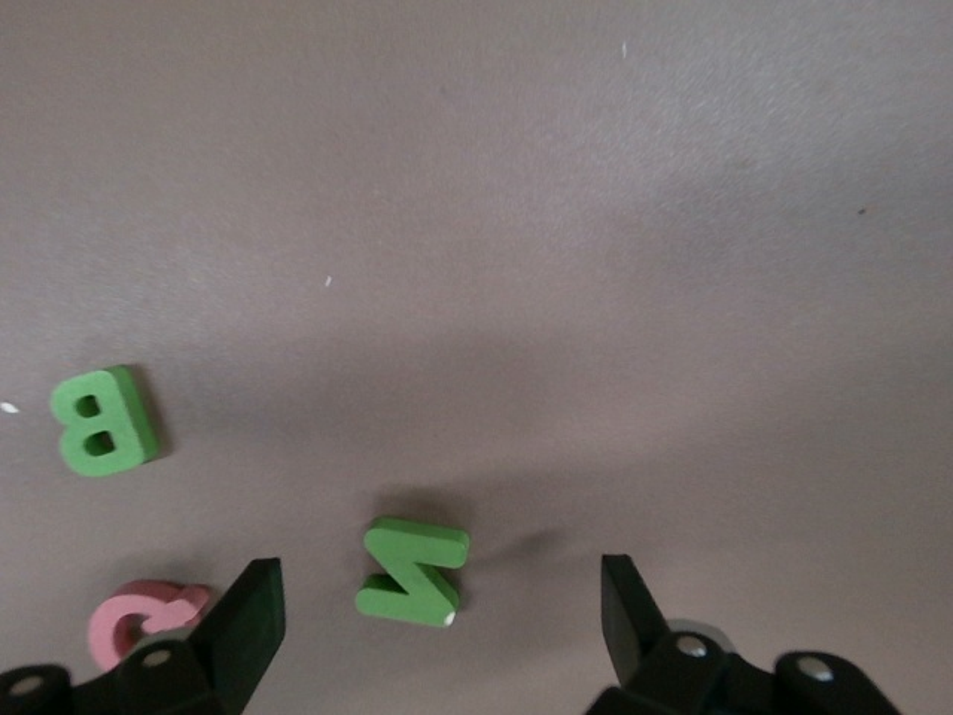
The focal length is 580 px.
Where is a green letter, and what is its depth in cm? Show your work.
Position in the image: (107, 438)
Endpoints: (84, 373), (117, 471)
Size in the image = √((117 − 84)² + (471 − 373)²) = 103 px
Physical size ≈ 3.1 cm
Depth = focal length × physical size ÷ size in the image = 580 × 3.1 ÷ 103 = 17.5 cm
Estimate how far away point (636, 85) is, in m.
0.159
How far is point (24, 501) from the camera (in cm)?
18.4
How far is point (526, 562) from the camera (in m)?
0.182
